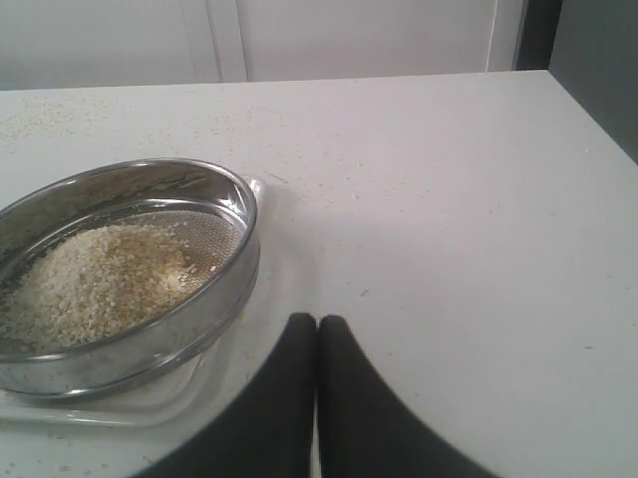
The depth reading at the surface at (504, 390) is thirty centimetres.
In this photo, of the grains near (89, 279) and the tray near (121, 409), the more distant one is the grains.
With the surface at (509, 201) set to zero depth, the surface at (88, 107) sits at twenty-four centimetres.
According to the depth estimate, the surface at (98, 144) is fifty-nine centimetres from the camera.
